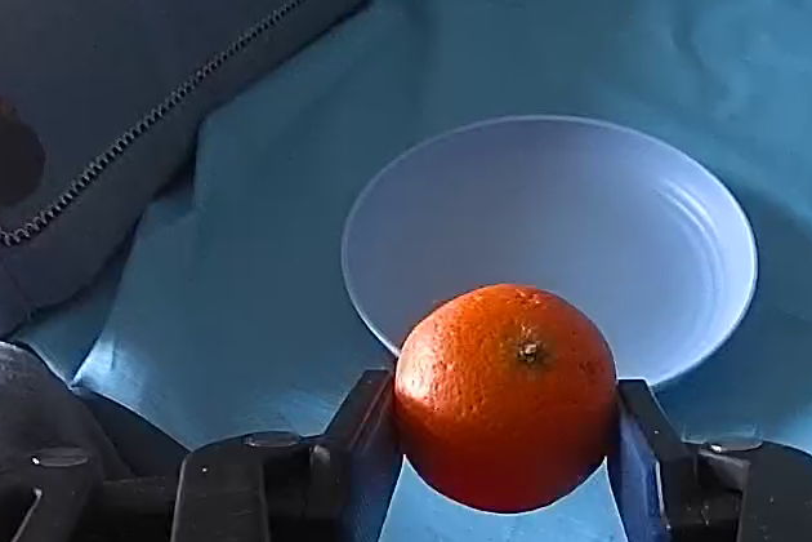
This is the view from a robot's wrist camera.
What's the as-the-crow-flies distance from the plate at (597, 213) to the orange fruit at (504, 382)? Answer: 382mm.
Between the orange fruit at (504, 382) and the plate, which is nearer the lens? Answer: The orange fruit.
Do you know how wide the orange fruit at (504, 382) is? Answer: 31mm.
